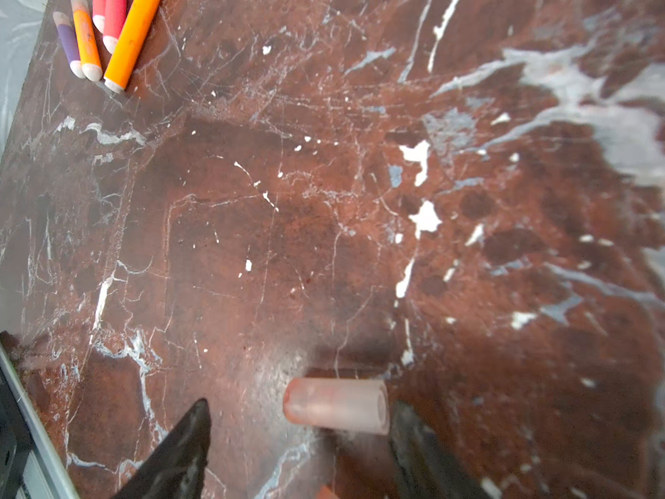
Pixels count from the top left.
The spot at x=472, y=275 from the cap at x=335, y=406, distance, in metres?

Close to 0.062m.

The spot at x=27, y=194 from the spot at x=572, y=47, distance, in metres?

Close to 0.474m.

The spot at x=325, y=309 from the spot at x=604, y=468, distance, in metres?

Close to 0.085m.

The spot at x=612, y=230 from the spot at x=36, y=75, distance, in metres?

Close to 0.584m.

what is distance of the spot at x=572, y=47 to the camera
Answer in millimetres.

The depth is 98mm.

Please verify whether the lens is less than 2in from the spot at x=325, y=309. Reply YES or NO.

NO

